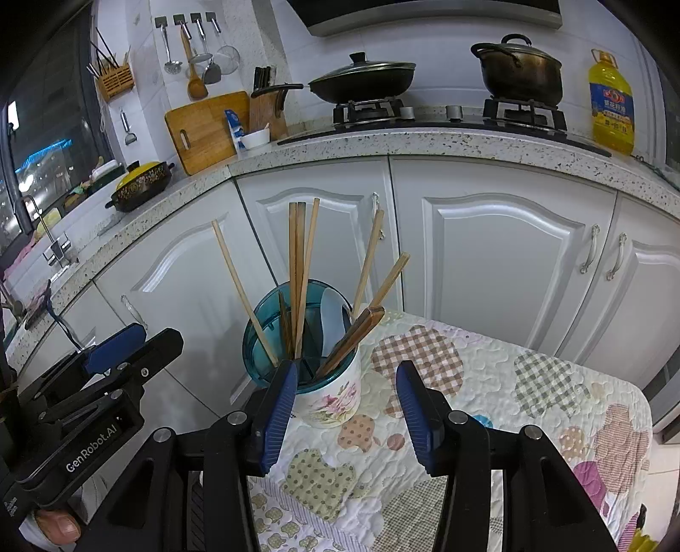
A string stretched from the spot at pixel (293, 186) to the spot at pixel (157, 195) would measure 0.507 meters.
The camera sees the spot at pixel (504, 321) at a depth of 0.534 meters.
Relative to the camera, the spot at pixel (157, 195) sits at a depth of 0.655 meters.
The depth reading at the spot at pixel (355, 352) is 0.234 meters.
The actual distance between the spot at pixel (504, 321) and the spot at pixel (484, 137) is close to 0.415 meters.
